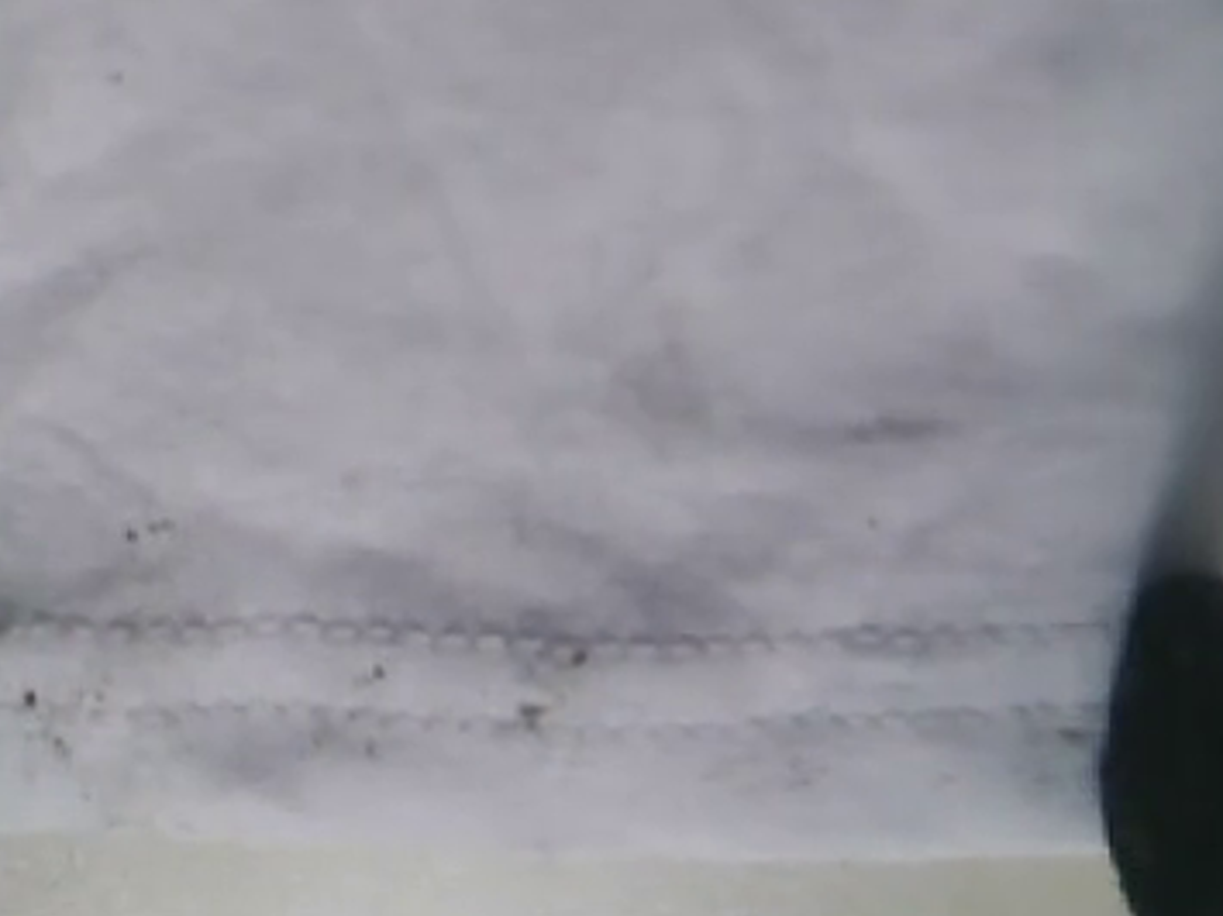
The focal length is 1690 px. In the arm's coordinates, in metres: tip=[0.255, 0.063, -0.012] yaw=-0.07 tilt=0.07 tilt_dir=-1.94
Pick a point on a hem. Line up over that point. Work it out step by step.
Hem: at (484, 656)
Going straight down, the gripper lands at: (467, 701)
Error right in the picture ~ 0.001 m
Error up in the picture ~ 0.005 m
Picture right, in the arm's axes = (cos(yaw), sin(yaw)) = (cos(-0.07), sin(-0.07)) = (0.998, -0.070)
Picture up, in the arm's axes = (-sin(yaw), cos(yaw)) = (0.070, 0.998)
Move = error right * picture right + error up * picture up = 0.001 * (0.998, -0.070) + 0.005 * (0.070, 0.998) = (0.001, 0.005) m
Goal = tip + move = (0.255, 0.063) + (0.001, 0.005) = (0.256, 0.068) m
Length of the move = sqrt(0.001**2 + 0.005**2) = 0.005 m
Lined up before the move (within 0.02 m)? 0.005 < 0.02, so yes
